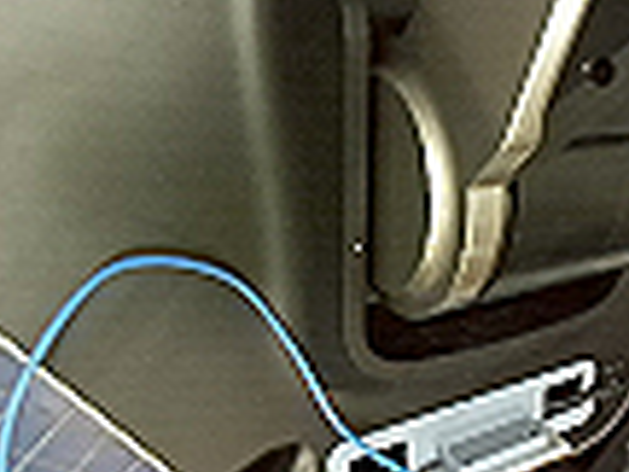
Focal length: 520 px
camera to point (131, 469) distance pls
62.8 centimeters
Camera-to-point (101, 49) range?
22.0 centimeters
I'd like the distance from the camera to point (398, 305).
23.8 centimeters
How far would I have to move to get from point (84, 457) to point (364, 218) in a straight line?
52.9 centimeters
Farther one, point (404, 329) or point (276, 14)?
point (404, 329)
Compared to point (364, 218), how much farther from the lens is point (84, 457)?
36.9 centimeters
